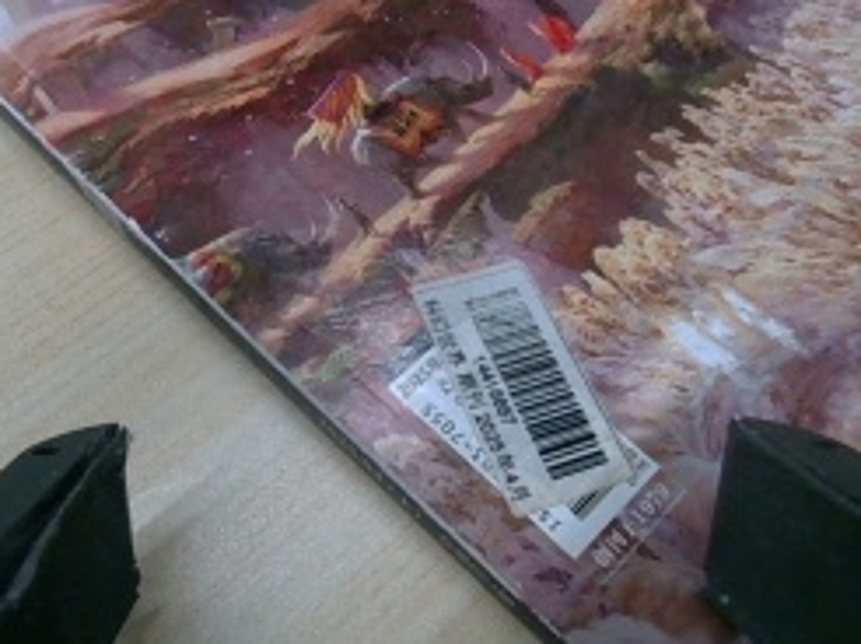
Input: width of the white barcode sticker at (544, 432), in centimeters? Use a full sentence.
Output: The real width of the white barcode sticker at (544, 432) is roughly 1.9 cm.
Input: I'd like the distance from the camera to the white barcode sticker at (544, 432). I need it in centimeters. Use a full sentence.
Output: Relative to the camera, the white barcode sticker at (544, 432) sits at a depth of 11.1 cm.
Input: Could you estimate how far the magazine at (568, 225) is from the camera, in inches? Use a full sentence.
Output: Seen from the camera, the magazine at (568, 225) lies at a depth of 5.0 in.
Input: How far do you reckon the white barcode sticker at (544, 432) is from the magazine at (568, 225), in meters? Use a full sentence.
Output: Going straight from the white barcode sticker at (544, 432) to the magazine at (568, 225) covers 0.039 m.
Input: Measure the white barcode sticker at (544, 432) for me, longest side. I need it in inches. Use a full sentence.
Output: A ruler laid along the white barcode sticker at (544, 432) would read about 1.5 in.
